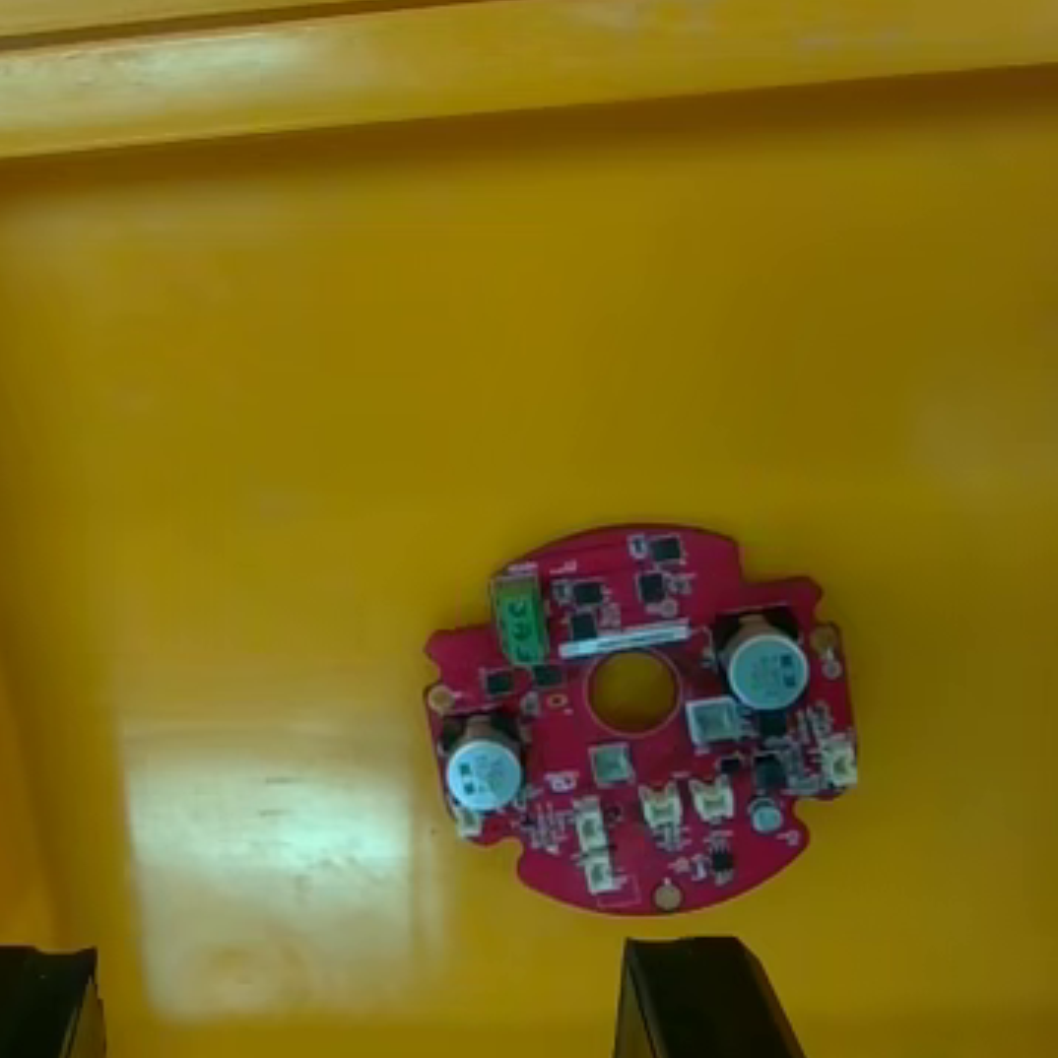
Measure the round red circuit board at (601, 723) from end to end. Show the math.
Physical size ~ 9.2 cm
Endpoints: (431, 742), (848, 696)
Apparent size = sqrt((848 - 431)**2 + (742 - 696)**2) = 420 px
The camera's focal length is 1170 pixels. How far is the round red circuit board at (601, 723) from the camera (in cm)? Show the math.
Distance = focal length * physical size / apparent size = 1170 * 9.2 / 420 = 25.6 cm
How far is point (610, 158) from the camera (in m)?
0.227
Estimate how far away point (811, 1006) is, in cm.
28.7
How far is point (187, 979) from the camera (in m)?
0.302
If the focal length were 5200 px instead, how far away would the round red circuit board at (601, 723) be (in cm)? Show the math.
Distance = focal length * physical size / apparent size = 5200 * 9.2 / 420 = 113.9 cm
